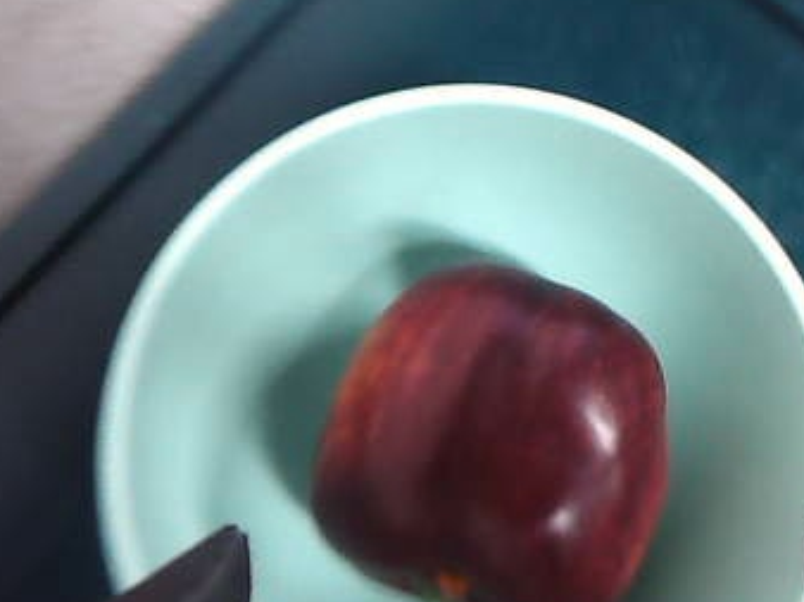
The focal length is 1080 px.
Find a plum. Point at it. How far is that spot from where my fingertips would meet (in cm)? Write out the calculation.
Where the fingertips would meet: pixel (542, 551), depth ≈ 12.3 cm
Plum: pixel (495, 446), depth ≈ 18.6 cm
Ahead = object depth - fingertip depth = 18.6 - 12.3 = 6.3 cm
Right of the fingertips ≈ -0.8 cm
Down from the fingertips ≈ -0.3 cm
Total distance = √(ahead² + right² + down²) = √(6.3² + (-0.8)² + (-0.3)²) = 6.4 cm
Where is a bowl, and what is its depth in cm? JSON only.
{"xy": [186, 410], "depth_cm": 19.3}
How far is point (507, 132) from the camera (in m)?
0.204
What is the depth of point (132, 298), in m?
0.229
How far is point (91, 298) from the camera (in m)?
0.227
